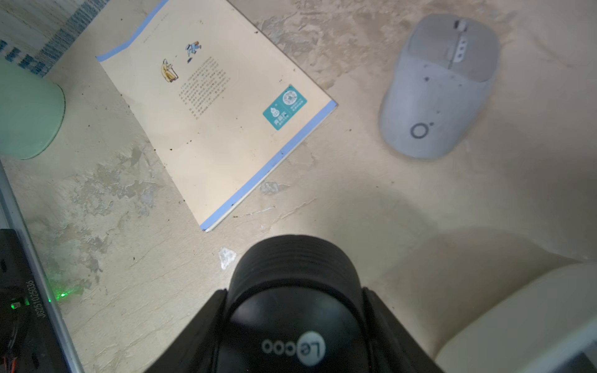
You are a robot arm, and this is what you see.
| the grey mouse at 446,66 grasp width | 6 cm. |
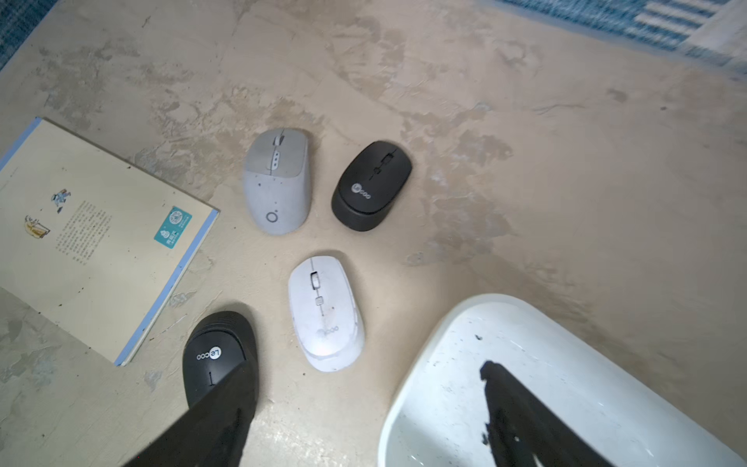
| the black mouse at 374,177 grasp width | 6 cm. |
